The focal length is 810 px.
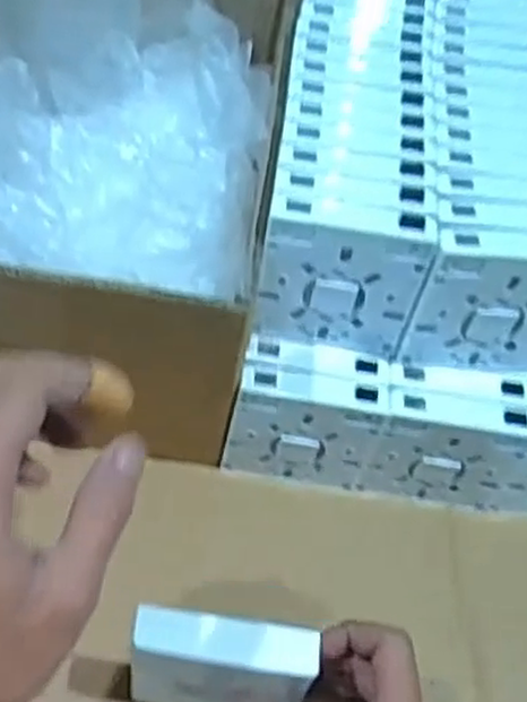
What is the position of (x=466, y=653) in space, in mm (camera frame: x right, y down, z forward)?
(117, 176, 468)

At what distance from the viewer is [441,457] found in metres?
0.495

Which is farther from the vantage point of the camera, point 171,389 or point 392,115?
point 392,115

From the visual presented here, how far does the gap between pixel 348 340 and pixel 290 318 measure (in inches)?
1.48

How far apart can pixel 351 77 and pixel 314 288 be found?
14.0 centimetres

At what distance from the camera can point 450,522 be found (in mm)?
520

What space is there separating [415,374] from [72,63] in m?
0.349

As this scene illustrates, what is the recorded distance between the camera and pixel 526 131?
0.503m

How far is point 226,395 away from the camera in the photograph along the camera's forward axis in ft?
1.496

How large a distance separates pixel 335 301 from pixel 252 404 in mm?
74

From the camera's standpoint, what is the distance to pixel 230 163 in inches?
20.65

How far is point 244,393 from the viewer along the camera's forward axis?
0.465 metres

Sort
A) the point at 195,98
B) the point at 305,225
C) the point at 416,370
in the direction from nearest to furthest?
the point at 305,225 < the point at 416,370 < the point at 195,98

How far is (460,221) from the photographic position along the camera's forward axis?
444 millimetres

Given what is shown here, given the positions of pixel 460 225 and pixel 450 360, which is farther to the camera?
pixel 450 360

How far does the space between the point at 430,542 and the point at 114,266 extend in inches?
10.17

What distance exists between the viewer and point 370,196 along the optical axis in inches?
17.43

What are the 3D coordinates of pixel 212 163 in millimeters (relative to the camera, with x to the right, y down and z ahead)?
(-33, -115, 521)

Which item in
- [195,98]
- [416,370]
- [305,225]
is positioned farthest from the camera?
[195,98]

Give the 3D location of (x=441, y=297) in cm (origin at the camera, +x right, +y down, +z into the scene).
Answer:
(9.4, -2.7, 45.0)

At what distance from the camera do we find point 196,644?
13.96 inches

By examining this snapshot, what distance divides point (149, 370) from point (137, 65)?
287 mm

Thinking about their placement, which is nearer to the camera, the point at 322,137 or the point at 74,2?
the point at 322,137
